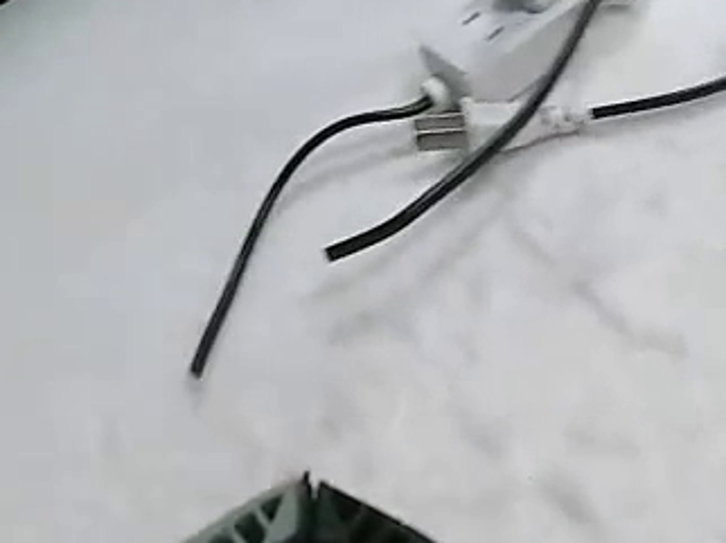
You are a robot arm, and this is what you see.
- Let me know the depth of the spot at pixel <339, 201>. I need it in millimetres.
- 321mm
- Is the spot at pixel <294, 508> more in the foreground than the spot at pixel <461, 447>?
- Yes
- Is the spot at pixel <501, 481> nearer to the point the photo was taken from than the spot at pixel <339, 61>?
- Yes
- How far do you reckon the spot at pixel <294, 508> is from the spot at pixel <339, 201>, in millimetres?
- 207mm
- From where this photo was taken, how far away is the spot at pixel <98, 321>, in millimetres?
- 329mm
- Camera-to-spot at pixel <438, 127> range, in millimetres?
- 319mm
